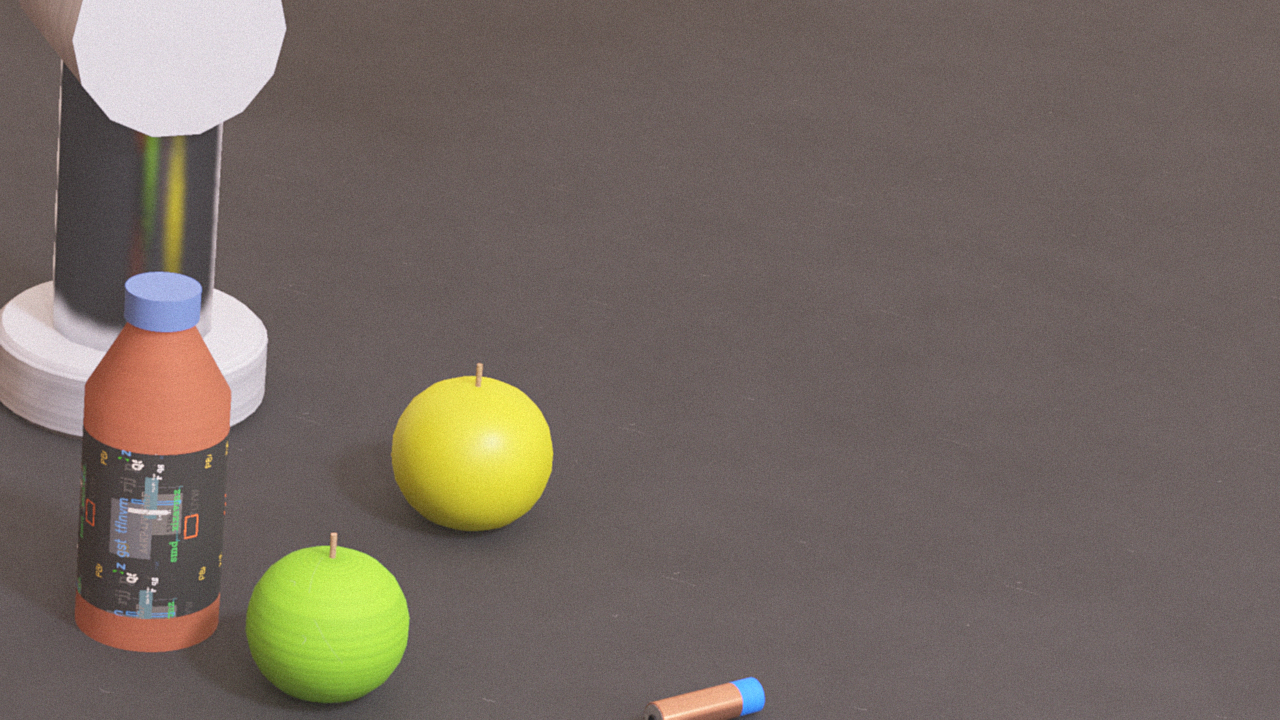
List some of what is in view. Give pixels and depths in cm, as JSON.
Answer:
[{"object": "battery", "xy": [710, 703], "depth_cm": 158.1}]

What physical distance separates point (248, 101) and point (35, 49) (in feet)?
1.771

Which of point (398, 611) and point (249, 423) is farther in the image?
point (249, 423)

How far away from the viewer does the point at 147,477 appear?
156.9 centimetres

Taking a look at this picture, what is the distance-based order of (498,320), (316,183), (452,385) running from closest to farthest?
(452,385), (498,320), (316,183)

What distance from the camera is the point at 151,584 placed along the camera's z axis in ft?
5.211

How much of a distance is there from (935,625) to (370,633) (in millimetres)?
272

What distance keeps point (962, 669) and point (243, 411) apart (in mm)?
365

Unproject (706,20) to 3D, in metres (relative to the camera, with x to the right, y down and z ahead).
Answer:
(0.040, -0.207, 2.405)

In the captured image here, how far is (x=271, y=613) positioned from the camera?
1.549 metres

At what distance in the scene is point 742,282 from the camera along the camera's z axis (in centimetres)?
202.4

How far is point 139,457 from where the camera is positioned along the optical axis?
61.64 inches

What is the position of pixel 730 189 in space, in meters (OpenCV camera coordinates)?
(0.049, -0.093, 2.145)

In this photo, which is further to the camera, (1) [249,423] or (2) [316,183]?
(2) [316,183]

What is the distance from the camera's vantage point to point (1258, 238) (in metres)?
2.153

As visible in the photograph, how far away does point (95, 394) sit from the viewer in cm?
157.0

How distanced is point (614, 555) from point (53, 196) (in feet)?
1.528

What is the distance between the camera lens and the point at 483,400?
1704 millimetres
